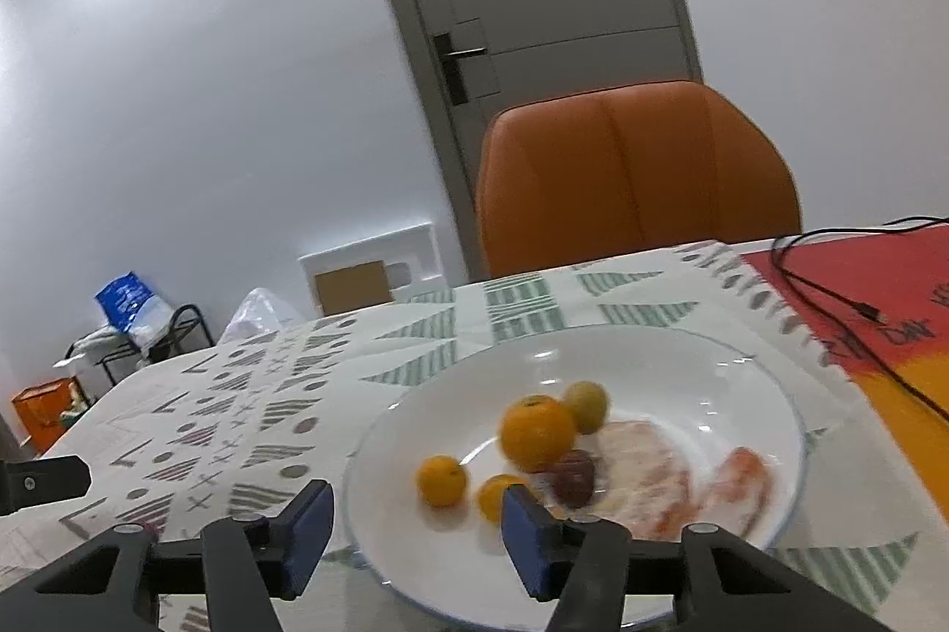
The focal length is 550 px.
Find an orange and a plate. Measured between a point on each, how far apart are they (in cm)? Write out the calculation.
Orange: at (538, 433), depth: about 25.3 cm
Plate: at (714, 403), depth: about 24.1 cm
Gap across the image: about 9.0 cm
Depth gap = 25.3 - 24.1 = 1.2 cm
Distance = sqrt(gap across the image^2 + depth gap^2) = sqrt(9.0^2 + 1.2^2) = 9.1 cm
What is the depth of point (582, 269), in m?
0.499
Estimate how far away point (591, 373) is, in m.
0.297
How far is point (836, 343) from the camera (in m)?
0.284
